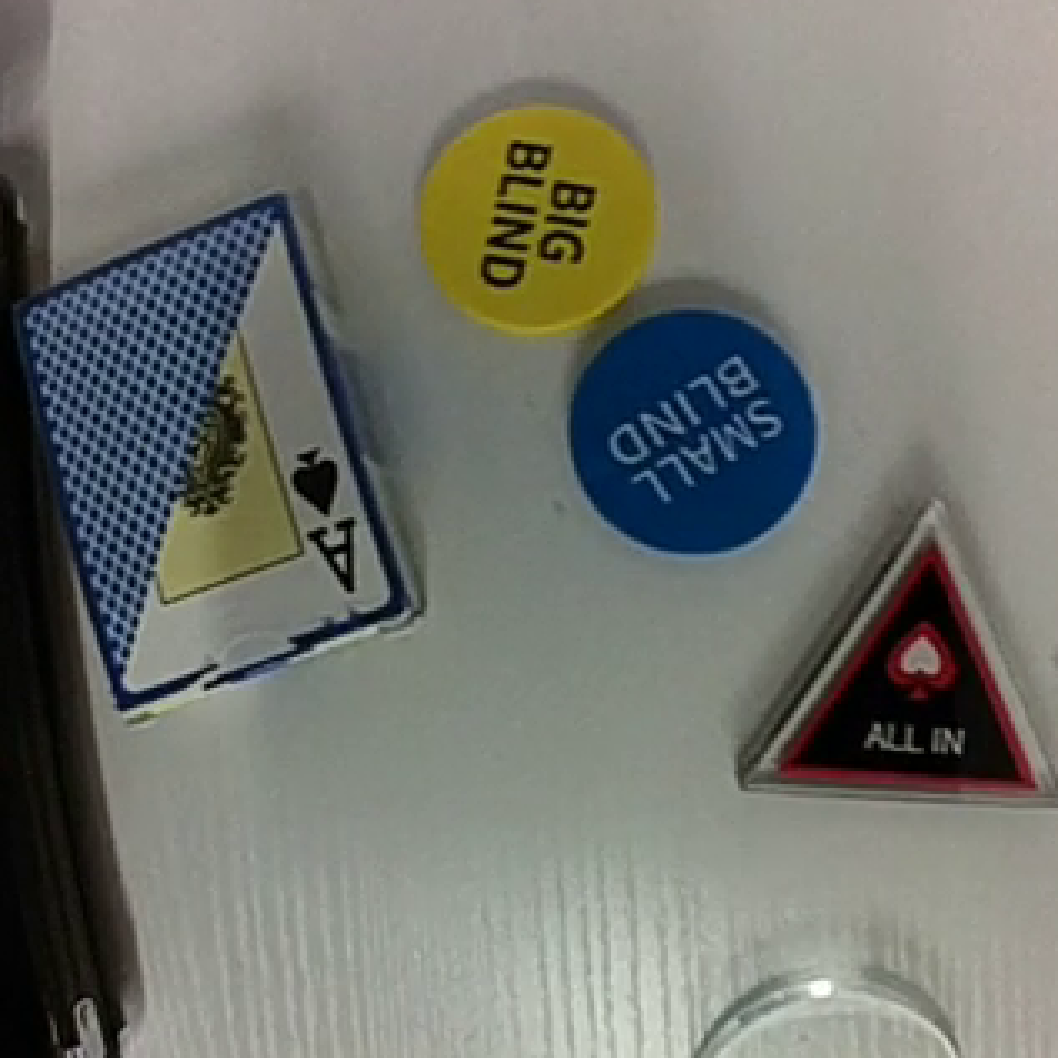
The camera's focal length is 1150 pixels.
Any idea how far the blue disc located at column 689, row 418 is from the yellow disc located at column 542, row 195, in centimeters?

approx 5.6cm

Jaw opening for the blue disc located at column 689, row 418, in centimeters?

I'd say 4.9cm.

Can you estimate how wide the yellow disc located at column 542, row 195 actually is, in centimeters?

4.9cm

